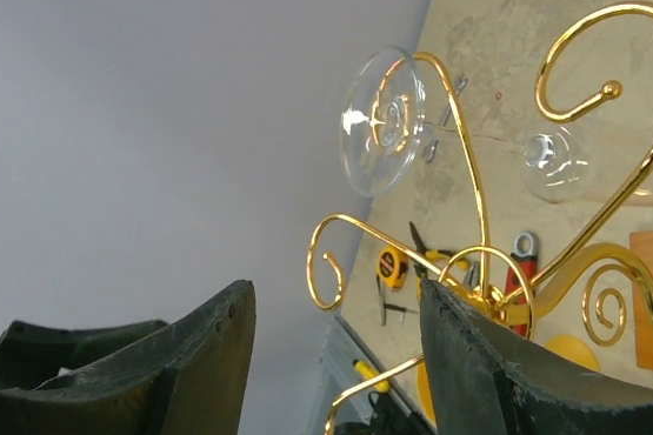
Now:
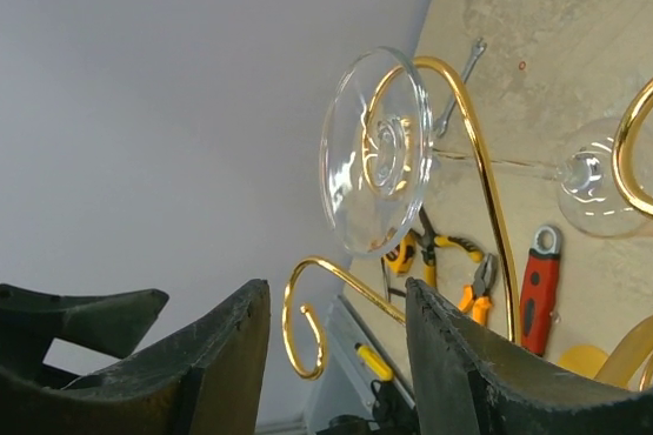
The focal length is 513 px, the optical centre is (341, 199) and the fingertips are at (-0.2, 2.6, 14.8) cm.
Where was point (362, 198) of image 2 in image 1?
[372, 154]
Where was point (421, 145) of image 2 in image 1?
[416, 117]
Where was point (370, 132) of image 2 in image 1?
[380, 106]
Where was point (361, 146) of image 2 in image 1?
[373, 116]
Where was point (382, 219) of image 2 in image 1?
[386, 171]
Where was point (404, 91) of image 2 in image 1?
[405, 76]
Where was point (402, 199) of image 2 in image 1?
[401, 156]
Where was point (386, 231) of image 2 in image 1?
[388, 179]
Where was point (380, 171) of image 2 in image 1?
[386, 135]
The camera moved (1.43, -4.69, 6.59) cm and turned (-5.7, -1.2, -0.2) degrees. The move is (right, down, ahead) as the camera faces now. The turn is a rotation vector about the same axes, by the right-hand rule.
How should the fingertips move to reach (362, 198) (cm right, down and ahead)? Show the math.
Same point in image 1: (372, 154)
Lens distortion: small
Corrected for the turn = (372, 154) rotated by (5.7, 1.2, 0.2) degrees = (384, 102)
Shift in y = 102 - 198 = -96 px
Pixels from centre = 102 - 199 = -97 px
Depth = (focal length · move down - pixels from centre · move ahead) / shift = (513 · (-4.69) - (-97) · 6.59) / (-96) = (-2405.97 - (-639.23)) / (-96) = -1766.74 / (-96) = 18.4 cm
Right of the camera = (x - centre x) · depth / focal length = (362 - 341) · 18.4 / 513 = 0.8 cm
Down from the camera = (y - centre y) · depth / focal length = (198 - 199) · 18.4 / 513 = 0.0 cm
From the fingertips = (right, down, depth) - fingertips = (0.8, 0.0, 18.4) - (-0.2, 2.6, 14.8) = (1.0, -2.6, 3.6) cm
Between the fingers? no
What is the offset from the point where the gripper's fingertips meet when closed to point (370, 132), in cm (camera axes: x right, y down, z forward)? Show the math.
Same point in image 1: (380, 106)
Lens distortion: small
Corrected for the turn = (380, 106) rotated by (5.7, 1.2, 0.2) degrees = (392, 52)
Shift in y = 52 - 132 = -80 px
Pixels from centre = 52 - 199 = -147 px
Depth = (focal length · move down - pixels from centre · move ahead) / shift = (513 · (-4.69) - (-147) · 6.59) / (-80) = (-2405.97 - (-968.73)) / (-80) = -1437.24 / (-80) = 18.0 cm
Right of the camera = (x - centre x) · depth / focal length = (370 - 341) · 18.0 / 513 = 1.0 cm
Down from the camera = (y - centre y) · depth / focal length = (132 - 199) · 18.0 / 513 = -2.4 cm
From the fingertips = (right, down, depth) - fingertips = (1.0, -2.4, 18.0) - (-0.2, 2.6, 14.8) = (1.2, -5.0, 3.2) cm
Between the fingers? no
